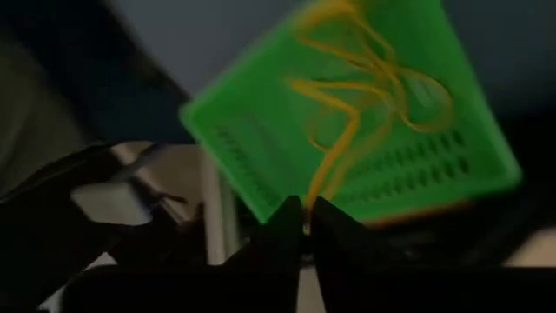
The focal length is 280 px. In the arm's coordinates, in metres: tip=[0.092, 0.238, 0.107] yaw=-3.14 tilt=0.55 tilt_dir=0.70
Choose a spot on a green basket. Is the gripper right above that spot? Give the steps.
Green basket: at (426, 170)
Going straight down, the gripper lands at: (367, 90)
Error right in the image ≈ 0.046 m
Error up in the image ≈ -0.025 m
Image right, in the arm's axes = (cos(yaw), sin(yaw)) = (cos(-3.14), sin(-3.14)) = (-1.000, -0.002)
Image up, in the arm's axes = (-sin(yaw), cos(yaw)) = (0.002, -1.000)
Move = error right · image right + error up · image up = 0.046 · (-1.000, -0.002) + (-0.025) · (0.002, -1.000) = (-0.046, 0.025) m
Target = tip + move = (0.092, 0.238) + (-0.046, 0.025) = (0.046, 0.263) m
Distance to move = √((-0.046)² + 0.025²) = 0.052 m
Lined up (within 0.02 m)? 0.052 ≥ 0.02, so no
